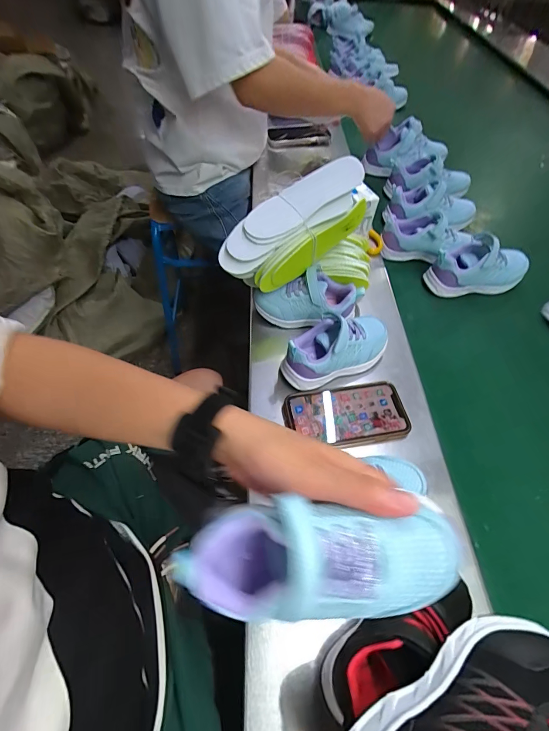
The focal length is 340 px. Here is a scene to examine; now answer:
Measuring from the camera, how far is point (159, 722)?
0.998ft

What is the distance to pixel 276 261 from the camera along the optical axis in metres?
0.44

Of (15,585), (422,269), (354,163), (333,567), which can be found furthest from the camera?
(422,269)

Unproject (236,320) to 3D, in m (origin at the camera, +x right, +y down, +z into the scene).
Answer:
(-0.157, -0.187, 1.396)

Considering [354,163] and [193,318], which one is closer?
[354,163]

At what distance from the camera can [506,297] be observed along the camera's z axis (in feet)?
2.02

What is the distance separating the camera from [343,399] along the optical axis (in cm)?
44.3

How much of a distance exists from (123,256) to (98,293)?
0.25 m

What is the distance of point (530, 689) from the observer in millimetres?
217

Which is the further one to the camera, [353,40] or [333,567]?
[353,40]

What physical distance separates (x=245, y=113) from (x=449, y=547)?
0.76m

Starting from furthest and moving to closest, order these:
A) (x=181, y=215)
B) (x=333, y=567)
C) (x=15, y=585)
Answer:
(x=181, y=215)
(x=15, y=585)
(x=333, y=567)

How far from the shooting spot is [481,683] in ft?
0.72

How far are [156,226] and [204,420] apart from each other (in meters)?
0.79

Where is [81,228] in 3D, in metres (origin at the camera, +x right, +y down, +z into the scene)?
(-0.725, -0.514, 1.272)

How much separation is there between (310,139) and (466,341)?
669 mm

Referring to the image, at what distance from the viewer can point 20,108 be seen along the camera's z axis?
1816 millimetres

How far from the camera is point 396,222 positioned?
63.8 cm

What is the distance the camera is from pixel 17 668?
19.0cm

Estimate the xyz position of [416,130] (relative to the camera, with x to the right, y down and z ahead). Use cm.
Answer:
(33.9, -56.2, 81.1)

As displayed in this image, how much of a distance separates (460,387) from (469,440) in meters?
0.09

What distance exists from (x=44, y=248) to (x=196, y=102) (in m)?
0.76

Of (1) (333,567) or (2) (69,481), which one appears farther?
(2) (69,481)
